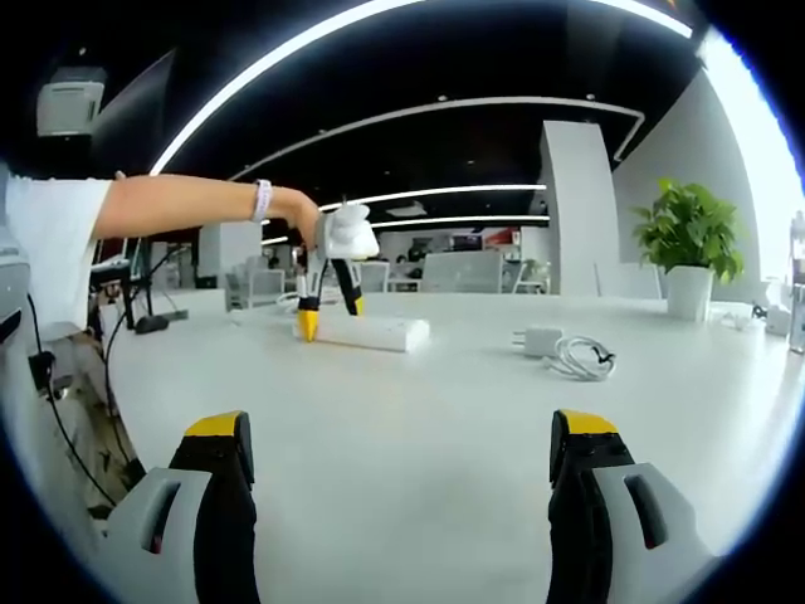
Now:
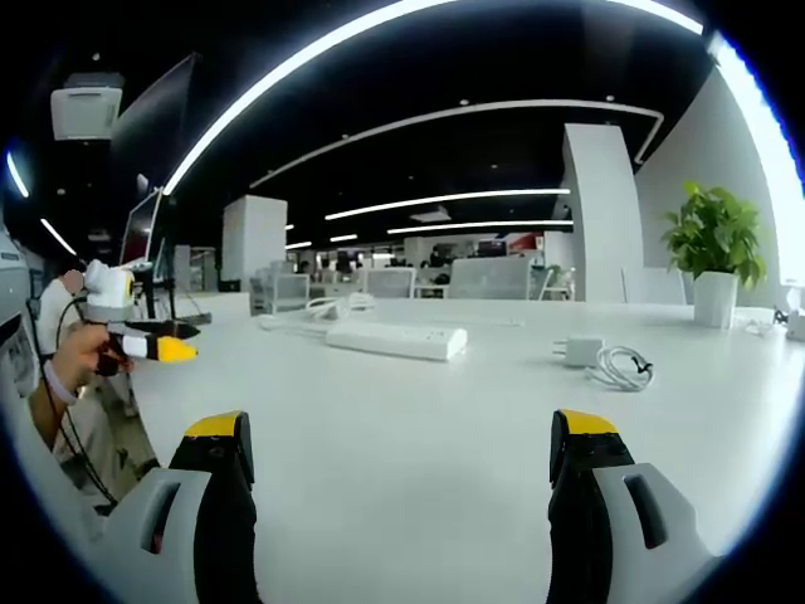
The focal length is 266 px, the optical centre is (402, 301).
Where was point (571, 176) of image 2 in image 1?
[548, 173]
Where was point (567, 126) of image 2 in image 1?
[546, 123]
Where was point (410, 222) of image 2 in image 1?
[386, 216]
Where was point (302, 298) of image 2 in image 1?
[277, 294]
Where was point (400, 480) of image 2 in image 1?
[352, 456]
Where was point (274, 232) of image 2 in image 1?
[250, 227]
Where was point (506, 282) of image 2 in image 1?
[479, 276]
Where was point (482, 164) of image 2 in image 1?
[459, 159]
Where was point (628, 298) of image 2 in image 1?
[601, 292]
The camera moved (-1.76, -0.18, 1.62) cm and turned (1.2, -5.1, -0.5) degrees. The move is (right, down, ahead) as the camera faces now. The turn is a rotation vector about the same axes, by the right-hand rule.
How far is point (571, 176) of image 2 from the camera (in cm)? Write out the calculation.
Match in image 1: (548, 173)
Lens distortion: too large to triangulate
Depth ≈ 232.2 cm
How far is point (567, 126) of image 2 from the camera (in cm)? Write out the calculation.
Match in image 1: (546, 123)
Lens distortion: too large to triangulate
Depth ≈ 206.0 cm
